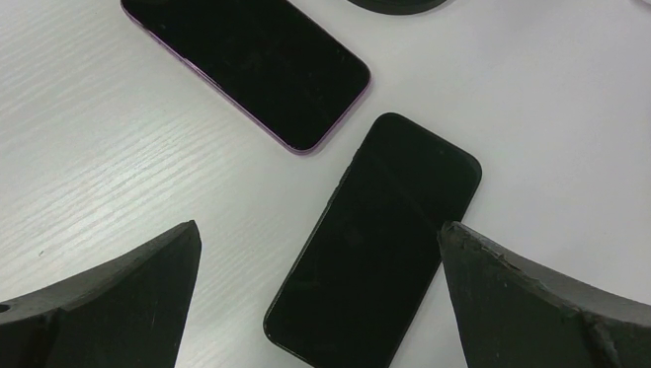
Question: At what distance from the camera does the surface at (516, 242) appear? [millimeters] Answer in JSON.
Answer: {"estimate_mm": 253}

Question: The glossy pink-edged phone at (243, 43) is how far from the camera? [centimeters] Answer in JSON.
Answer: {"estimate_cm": 25.1}

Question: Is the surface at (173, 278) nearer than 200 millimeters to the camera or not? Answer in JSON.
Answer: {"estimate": true}

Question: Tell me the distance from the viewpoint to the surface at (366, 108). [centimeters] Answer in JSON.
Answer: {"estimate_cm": 25.9}

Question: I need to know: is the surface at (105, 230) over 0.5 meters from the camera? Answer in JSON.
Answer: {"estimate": false}

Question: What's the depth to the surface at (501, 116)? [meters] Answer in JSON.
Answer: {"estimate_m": 0.268}

